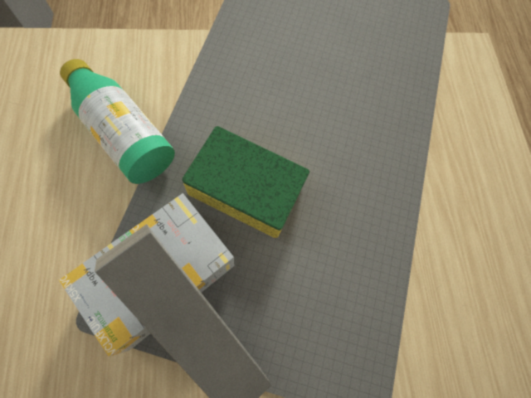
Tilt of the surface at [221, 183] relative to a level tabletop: 0 degrees
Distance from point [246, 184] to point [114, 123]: 137 mm
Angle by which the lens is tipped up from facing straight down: 20 degrees
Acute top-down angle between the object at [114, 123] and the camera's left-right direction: 49 degrees
